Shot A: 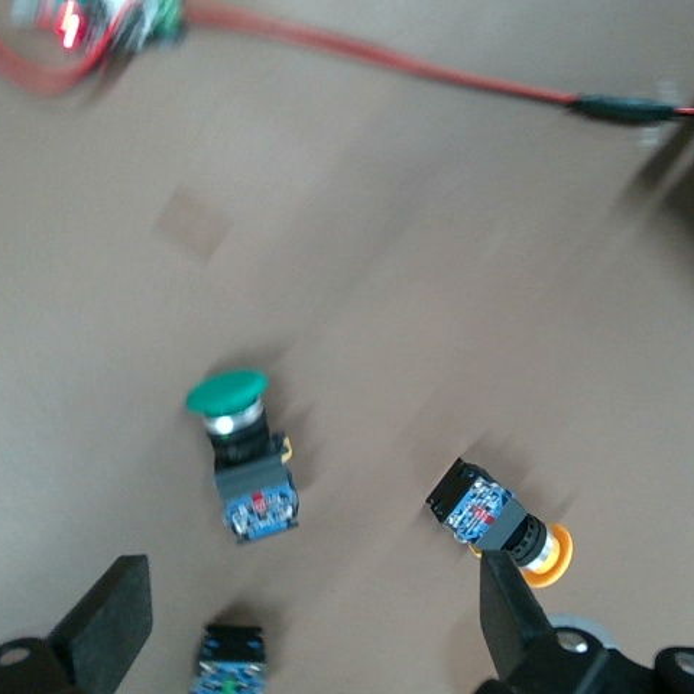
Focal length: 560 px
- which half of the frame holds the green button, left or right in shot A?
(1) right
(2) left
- (2) left
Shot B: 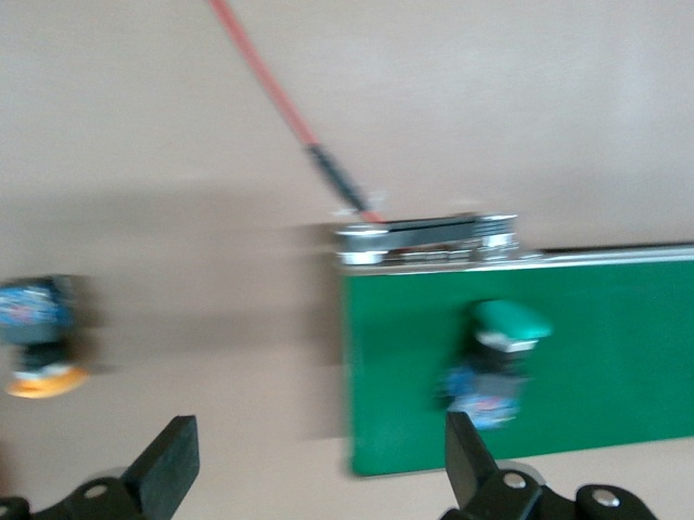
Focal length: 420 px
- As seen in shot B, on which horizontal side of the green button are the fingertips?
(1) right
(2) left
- (2) left
